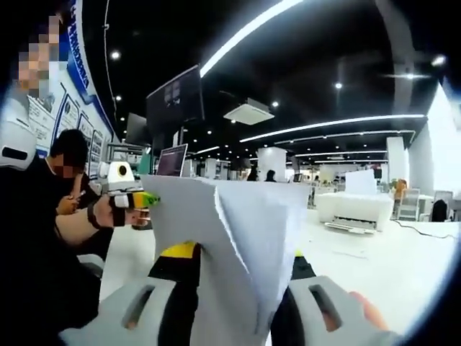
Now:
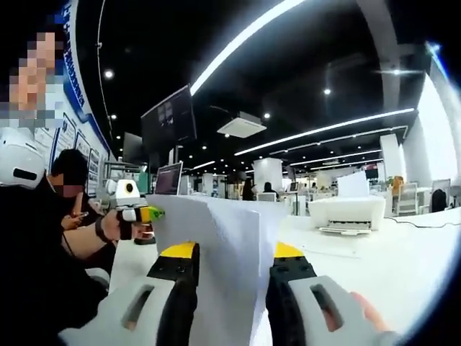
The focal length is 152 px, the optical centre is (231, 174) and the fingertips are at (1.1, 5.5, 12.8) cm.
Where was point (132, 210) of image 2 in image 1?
[124, 195]
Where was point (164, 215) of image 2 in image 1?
[160, 202]
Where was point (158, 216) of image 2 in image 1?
[152, 203]
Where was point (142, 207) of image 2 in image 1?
[136, 193]
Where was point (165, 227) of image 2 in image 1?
[164, 216]
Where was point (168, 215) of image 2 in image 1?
[169, 202]
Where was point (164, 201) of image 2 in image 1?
[167, 183]
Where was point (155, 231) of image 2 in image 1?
[153, 218]
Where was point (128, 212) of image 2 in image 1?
[120, 198]
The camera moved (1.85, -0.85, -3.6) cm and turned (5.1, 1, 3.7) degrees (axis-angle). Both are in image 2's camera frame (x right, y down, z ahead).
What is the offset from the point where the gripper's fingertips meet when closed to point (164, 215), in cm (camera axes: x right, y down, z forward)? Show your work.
In image 1: (160, 202)
Lens distortion: small
With the camera's turn undone = (160, 202) rotated by (-5.1, -1, -3.7) degrees = (158, 221)
Shift in x = 158 - 164 = -6 px, too small to triangulate
Depth by eye ≈ 24.6 cm
Right of the camera ≈ -11.9 cm
Down from the camera ≈ 7.3 cm
From the fingertips = (right, down, depth) - fingertips = (-11.9, 7.3, 24.6) - (1.1, 5.5, 12.8) = (-13.0, 1.8, 11.8) cm
If I closed now, would that point be between the fingertips? no
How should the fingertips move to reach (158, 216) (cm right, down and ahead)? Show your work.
In image 1: (152, 203)
Lens distortion: too large to triangulate
Depth by eye ≈ 25.5 cm
Right of the camera ≈ -13.7 cm
Down from the camera ≈ 7.9 cm
From the fingertips = (right, down, depth) - fingertips = (-13.7, 7.9, 25.5) - (1.1, 5.5, 12.8) = (-14.8, 2.4, 12.7) cm
If I closed now, would that point be between the fingertips? no
